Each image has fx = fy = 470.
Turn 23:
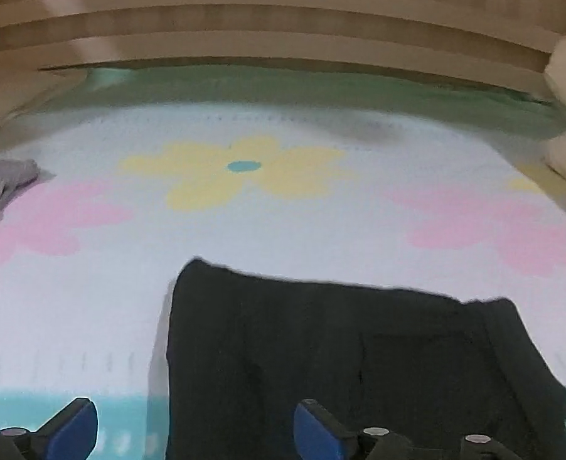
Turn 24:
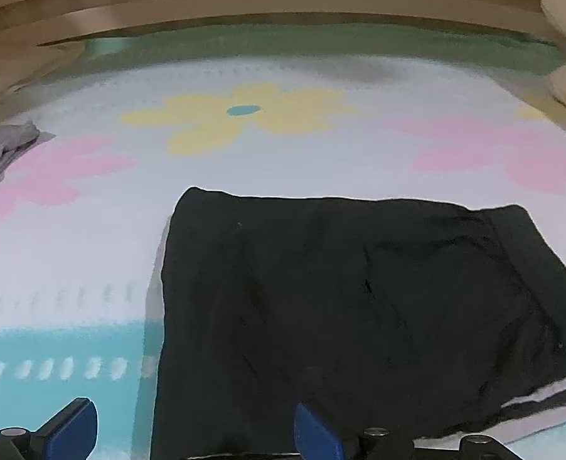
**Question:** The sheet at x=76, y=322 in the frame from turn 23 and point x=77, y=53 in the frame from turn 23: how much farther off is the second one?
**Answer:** About 0.737 metres.

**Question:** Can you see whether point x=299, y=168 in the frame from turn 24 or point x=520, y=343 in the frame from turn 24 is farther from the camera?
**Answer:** Point x=299, y=168 in the frame from turn 24.

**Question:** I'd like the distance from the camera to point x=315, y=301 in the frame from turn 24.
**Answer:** About 0.299 metres.

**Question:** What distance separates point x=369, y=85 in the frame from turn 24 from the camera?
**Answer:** About 0.770 metres.

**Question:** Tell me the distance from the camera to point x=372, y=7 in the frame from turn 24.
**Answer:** About 1.158 metres.

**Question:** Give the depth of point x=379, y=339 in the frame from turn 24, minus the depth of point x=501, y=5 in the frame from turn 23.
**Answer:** -0.933 metres.

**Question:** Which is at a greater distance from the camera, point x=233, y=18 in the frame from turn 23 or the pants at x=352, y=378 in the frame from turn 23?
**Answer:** Point x=233, y=18 in the frame from turn 23.

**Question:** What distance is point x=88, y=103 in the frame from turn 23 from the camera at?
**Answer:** About 0.964 metres.

